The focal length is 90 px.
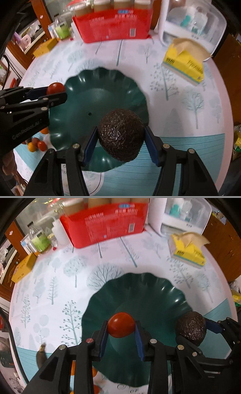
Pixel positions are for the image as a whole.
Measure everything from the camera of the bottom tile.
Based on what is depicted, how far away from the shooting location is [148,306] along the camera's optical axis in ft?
0.634

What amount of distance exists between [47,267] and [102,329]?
0.347m

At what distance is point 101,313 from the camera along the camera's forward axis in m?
0.185

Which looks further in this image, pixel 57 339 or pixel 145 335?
pixel 57 339

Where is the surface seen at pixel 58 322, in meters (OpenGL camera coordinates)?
(-0.155, -0.056, -0.192)

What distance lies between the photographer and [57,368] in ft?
0.135

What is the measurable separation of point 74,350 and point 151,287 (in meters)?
0.189

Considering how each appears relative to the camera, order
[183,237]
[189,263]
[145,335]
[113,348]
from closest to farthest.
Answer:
1. [145,335]
2. [113,348]
3. [183,237]
4. [189,263]

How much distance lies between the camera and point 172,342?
161mm

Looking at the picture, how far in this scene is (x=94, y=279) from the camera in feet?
0.748

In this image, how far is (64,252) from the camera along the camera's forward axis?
278 mm

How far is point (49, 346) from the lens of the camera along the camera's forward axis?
16.8 cm

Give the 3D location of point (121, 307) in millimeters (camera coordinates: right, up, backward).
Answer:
(3, -15, -196)

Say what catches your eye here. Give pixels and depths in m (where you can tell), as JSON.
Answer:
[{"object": "green-labelled bottle", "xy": [41, 239]}, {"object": "small red tomato", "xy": [121, 325], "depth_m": 0.102}, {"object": "red pack", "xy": [103, 223], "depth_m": 0.208}, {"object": "dark green scalloped bowl", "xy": [150, 294], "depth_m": 0.199}, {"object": "yellow carton", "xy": [24, 267]}, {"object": "white plastic container", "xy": [185, 214]}]

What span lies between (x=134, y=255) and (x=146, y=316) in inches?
7.11

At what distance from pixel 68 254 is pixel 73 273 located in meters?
0.107

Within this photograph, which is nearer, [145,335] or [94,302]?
[145,335]

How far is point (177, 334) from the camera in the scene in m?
0.126
